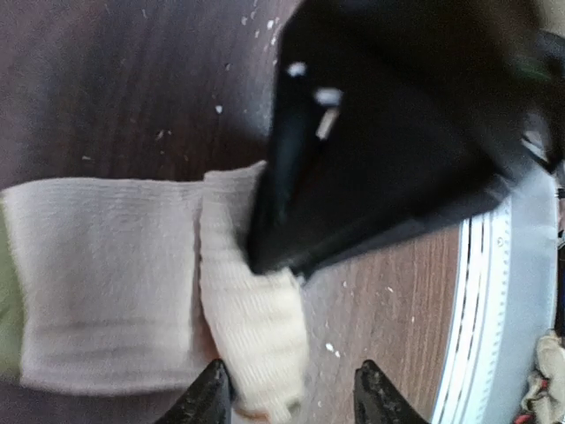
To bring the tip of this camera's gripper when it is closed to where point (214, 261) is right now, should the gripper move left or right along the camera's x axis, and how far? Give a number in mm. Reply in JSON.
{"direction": "left", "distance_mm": 26}

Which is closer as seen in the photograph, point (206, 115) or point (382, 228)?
point (382, 228)

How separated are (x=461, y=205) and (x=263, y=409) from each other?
85mm

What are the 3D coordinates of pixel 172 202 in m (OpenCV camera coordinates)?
(-0.044, -0.007, 0.106)

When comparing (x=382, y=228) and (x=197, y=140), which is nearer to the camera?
(x=382, y=228)

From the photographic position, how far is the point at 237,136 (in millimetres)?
121

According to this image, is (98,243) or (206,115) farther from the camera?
(206,115)

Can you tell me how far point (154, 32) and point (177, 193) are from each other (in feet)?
0.24

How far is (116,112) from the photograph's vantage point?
0.10 m

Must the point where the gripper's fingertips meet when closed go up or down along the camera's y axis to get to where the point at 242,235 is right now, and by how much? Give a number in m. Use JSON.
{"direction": "up", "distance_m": 0.048}

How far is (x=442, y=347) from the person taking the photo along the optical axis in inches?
7.73

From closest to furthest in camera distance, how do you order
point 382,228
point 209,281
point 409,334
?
point 382,228 < point 209,281 < point 409,334

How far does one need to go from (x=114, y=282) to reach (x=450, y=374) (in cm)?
25.0

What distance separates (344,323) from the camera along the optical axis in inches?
5.74

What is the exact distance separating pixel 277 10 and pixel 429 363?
9.93 inches

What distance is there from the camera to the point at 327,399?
0.14 metres

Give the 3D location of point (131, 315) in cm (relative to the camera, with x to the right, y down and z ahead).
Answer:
(-5.9, 3.5, 9.5)

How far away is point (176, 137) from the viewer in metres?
0.11

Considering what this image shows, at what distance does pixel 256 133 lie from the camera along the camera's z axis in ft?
0.41

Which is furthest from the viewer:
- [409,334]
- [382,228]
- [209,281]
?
[409,334]

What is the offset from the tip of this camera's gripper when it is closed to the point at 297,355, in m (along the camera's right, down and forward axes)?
(0.002, -0.006, 0.004)

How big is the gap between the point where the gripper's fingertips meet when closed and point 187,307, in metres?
0.05

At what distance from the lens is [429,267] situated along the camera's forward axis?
0.19m

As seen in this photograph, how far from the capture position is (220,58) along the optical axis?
0.12 meters

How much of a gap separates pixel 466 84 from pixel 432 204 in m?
0.04

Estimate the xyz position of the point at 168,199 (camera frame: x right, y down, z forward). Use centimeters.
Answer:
(-4.6, -0.8, 10.5)

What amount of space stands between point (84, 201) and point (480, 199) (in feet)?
0.40
